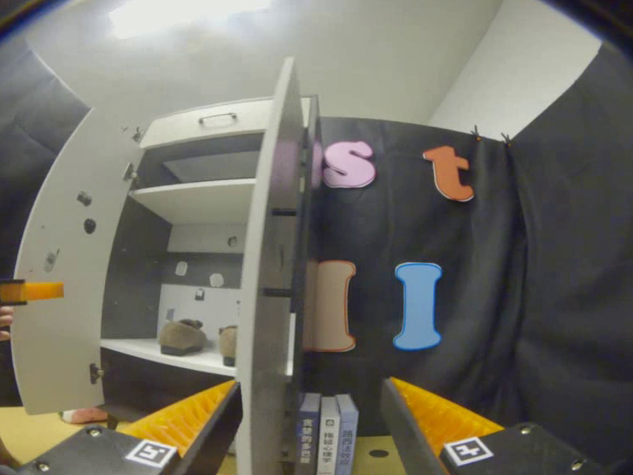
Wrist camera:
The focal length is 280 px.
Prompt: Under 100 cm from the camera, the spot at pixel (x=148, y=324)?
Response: yes

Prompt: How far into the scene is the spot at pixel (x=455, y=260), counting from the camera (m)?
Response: I'd estimate 0.838 m.

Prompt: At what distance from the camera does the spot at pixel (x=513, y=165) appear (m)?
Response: 0.944 m from the camera.

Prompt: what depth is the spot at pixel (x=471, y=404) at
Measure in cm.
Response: 66.4 cm, roughly.

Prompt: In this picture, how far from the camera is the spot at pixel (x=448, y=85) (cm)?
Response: 167.7 cm, roughly.

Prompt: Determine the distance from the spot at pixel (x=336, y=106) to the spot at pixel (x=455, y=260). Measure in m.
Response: 1.868 m or so.

